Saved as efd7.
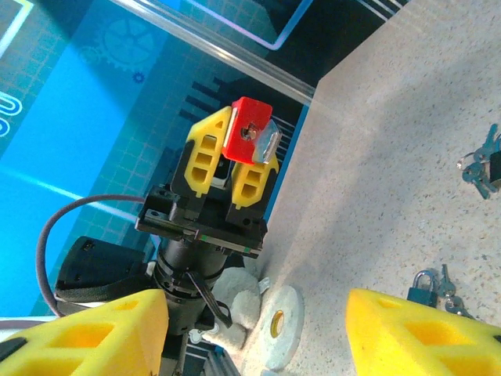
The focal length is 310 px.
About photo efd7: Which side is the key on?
right
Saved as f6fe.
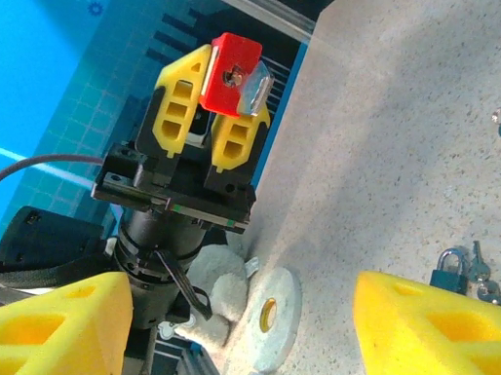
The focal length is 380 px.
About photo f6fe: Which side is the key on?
right
